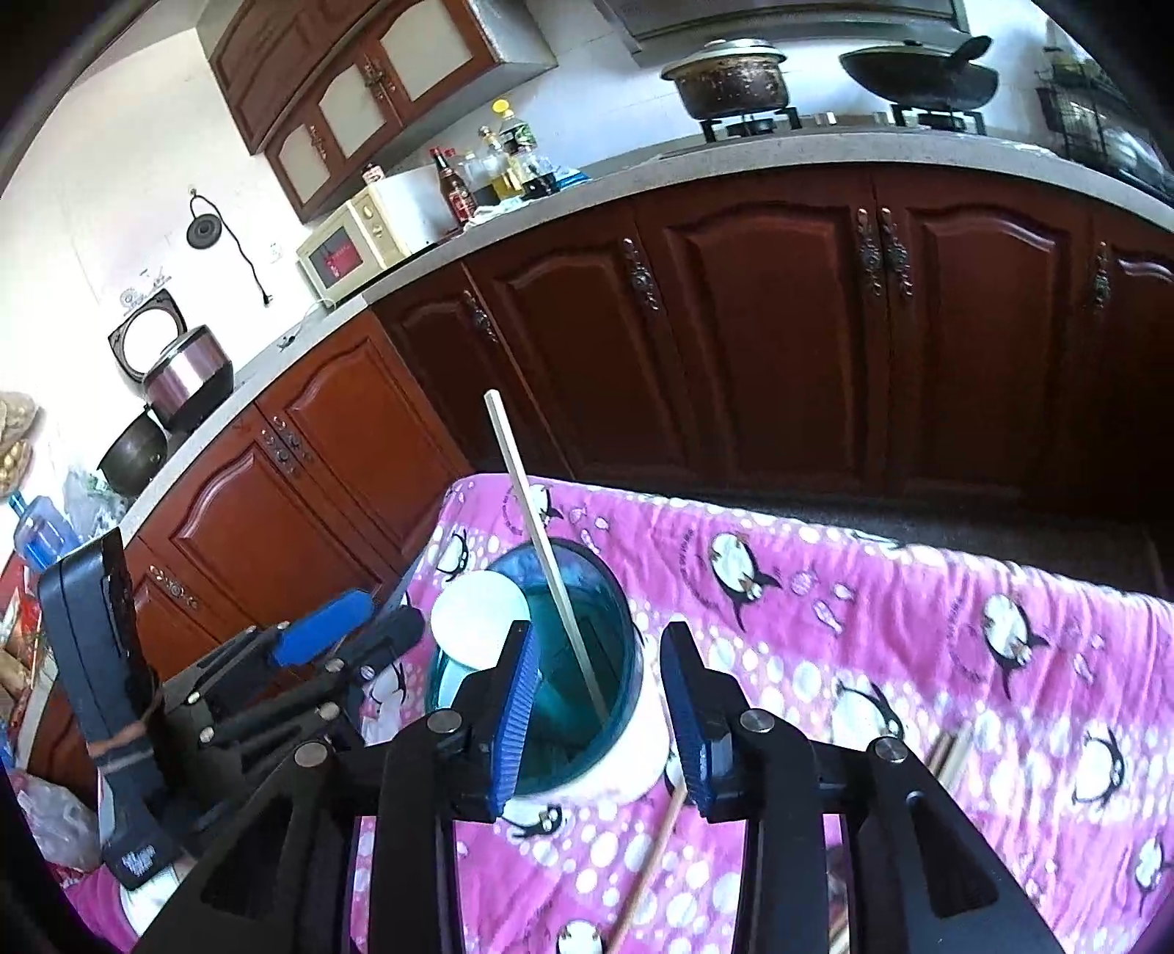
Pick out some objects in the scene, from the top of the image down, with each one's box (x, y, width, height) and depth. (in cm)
- glass sauce bottle: [430, 148, 47, 78]; 96.1 cm
- white microwave oven: [298, 166, 159, 138]; 102.2 cm
- wooden chopstick: [606, 780, 82, 174]; 21.0 cm

